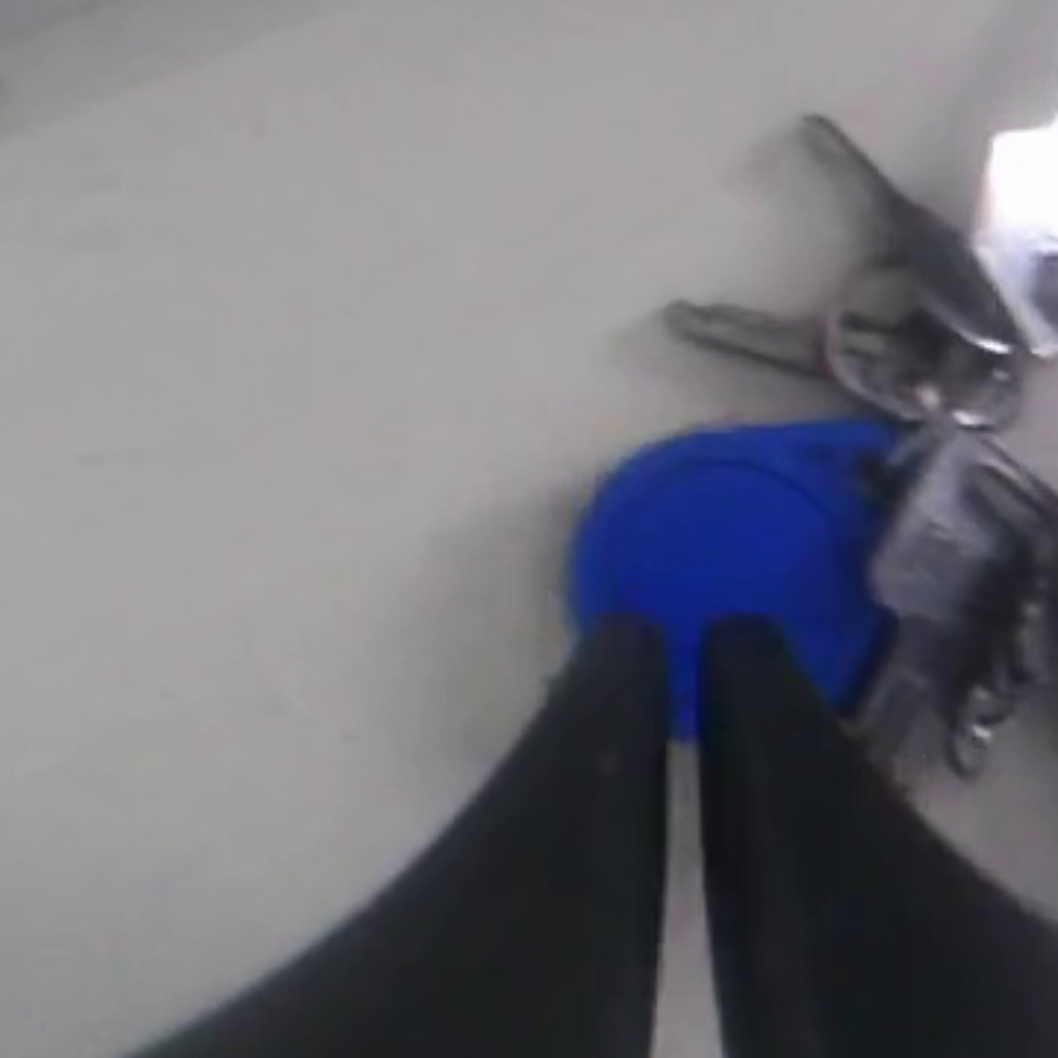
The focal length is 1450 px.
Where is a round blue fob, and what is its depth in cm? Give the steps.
Location: (720, 552)
Endpoints: (564, 579), (870, 579)
Span in the image = 870 − 564 = 306 px
Physical span ≈ 3.0 cm
Depth = focal length × physical span ÷ span in the image = 1450 × 3.0 ÷ 306 = 14.2 cm
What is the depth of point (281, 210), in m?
0.153
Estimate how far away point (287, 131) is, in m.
0.154
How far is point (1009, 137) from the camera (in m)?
0.160
